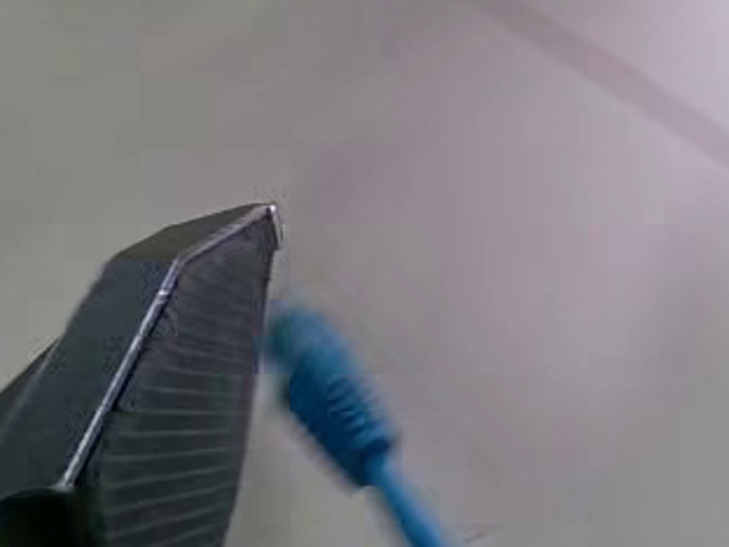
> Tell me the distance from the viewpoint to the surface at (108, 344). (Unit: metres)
0.069
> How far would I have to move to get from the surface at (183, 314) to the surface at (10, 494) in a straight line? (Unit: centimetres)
2.0
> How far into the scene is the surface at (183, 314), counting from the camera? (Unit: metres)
0.075
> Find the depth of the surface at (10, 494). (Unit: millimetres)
59
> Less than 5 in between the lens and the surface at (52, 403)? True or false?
true
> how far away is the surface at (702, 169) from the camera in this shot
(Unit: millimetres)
174
